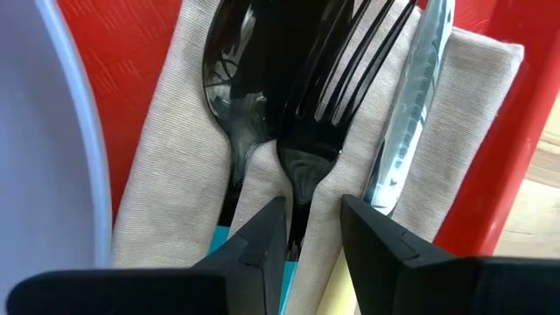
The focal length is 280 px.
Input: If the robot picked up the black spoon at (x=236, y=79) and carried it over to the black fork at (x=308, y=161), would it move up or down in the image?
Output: down
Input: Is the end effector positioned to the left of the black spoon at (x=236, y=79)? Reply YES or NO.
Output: NO
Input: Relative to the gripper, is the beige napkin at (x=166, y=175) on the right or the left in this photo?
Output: left
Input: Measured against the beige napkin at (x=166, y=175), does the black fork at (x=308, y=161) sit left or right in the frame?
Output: right
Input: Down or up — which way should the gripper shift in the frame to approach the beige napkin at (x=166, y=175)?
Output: up
